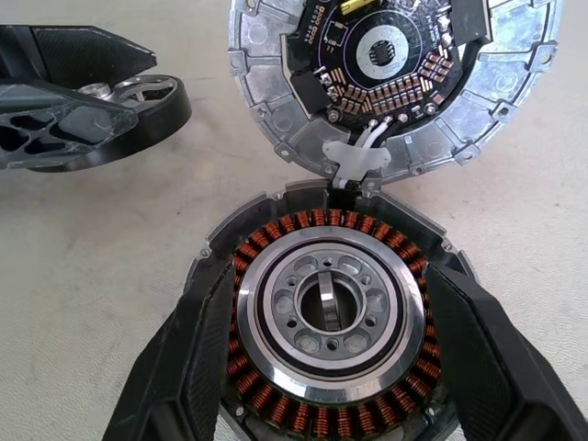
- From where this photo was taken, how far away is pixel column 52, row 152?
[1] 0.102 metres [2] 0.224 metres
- [1] 0.102 metres
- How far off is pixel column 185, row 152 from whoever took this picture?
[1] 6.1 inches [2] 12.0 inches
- [1] 6.1 inches
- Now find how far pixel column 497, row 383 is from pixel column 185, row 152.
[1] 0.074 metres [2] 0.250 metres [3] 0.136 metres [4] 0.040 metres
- [3] 0.136 metres
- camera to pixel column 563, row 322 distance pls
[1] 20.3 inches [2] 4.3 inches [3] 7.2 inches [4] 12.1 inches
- [2] 4.3 inches
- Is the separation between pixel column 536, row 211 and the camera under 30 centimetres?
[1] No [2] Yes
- [2] Yes
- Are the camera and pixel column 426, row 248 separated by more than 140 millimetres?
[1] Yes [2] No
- [2] No
